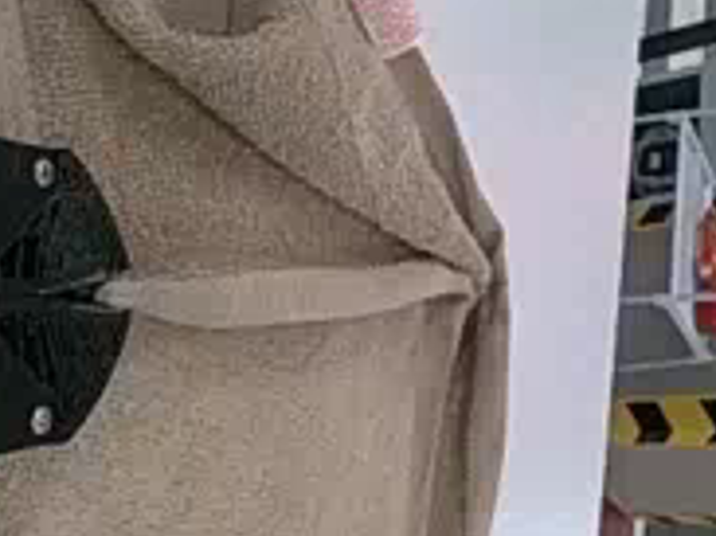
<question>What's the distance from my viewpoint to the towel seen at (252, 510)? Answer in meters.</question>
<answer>0.253 m</answer>
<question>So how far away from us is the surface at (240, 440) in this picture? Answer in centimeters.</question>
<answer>25.2 cm</answer>
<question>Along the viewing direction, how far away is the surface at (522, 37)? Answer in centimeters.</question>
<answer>46.6 cm</answer>
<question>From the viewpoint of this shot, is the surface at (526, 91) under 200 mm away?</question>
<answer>no</answer>
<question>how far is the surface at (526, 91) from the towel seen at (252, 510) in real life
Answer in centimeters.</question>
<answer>29.4 cm</answer>
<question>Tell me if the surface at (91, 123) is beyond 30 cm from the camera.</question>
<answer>no</answer>
